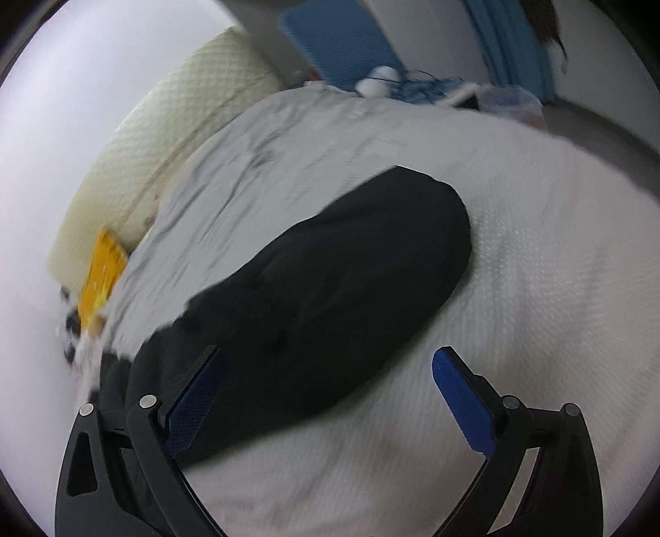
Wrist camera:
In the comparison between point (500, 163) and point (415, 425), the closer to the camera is point (415, 425).
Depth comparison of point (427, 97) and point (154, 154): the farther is point (154, 154).
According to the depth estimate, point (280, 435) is 19 cm from the camera.
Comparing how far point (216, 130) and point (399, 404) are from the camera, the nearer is point (399, 404).
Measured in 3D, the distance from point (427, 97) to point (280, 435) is 93 cm.
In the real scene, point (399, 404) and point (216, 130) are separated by 132 cm, point to point.
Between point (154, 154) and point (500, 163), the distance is 136 cm.
